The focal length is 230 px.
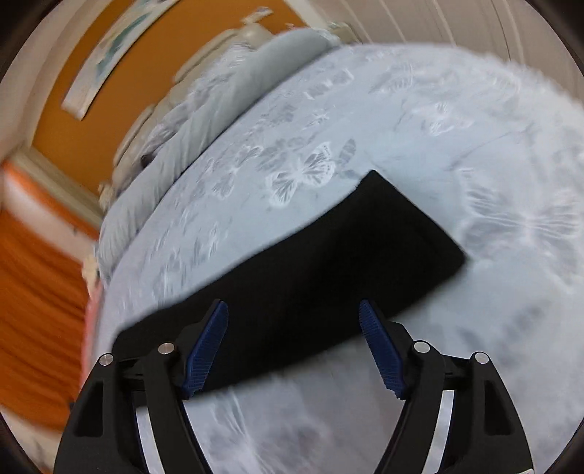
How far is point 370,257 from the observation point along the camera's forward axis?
0.166m

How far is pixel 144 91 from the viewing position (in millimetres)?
1266

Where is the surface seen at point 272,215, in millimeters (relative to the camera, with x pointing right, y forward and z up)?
(-25, 279, 38)

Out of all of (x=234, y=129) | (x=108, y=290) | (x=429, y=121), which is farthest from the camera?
(x=108, y=290)

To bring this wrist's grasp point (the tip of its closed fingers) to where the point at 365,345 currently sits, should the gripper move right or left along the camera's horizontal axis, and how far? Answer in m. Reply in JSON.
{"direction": "right", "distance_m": 0.050}

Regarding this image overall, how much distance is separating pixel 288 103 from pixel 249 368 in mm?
541

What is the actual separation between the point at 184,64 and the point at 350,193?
6.262 feet

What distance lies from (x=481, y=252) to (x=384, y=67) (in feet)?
1.312

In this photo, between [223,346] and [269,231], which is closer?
[223,346]

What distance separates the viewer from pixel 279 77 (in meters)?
0.626

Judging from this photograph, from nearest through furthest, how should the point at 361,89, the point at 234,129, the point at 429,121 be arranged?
the point at 429,121, the point at 361,89, the point at 234,129

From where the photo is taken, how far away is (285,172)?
1.020ft

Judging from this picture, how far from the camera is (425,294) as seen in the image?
0.132 m

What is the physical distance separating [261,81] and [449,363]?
0.847 m

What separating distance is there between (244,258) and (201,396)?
0.180 m

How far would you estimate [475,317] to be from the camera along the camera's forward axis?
0.104 metres

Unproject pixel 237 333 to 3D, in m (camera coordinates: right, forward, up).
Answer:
(-0.057, 0.214, -0.089)

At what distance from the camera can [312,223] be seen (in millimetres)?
225

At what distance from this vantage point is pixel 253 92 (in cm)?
65.2

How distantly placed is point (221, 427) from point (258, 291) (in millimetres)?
158

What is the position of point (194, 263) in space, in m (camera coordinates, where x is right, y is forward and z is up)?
(-0.165, 0.355, -0.029)

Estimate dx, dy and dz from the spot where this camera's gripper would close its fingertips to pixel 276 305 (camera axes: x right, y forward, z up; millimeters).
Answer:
(-16, 69, -17)

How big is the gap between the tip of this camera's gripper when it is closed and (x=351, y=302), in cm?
5.3

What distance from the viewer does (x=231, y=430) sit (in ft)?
0.533

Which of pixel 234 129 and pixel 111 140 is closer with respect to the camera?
pixel 234 129

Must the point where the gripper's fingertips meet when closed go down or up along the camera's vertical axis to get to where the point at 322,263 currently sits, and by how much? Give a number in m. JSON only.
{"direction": "up", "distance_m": 0.022}

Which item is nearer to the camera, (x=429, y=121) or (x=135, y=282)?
(x=429, y=121)
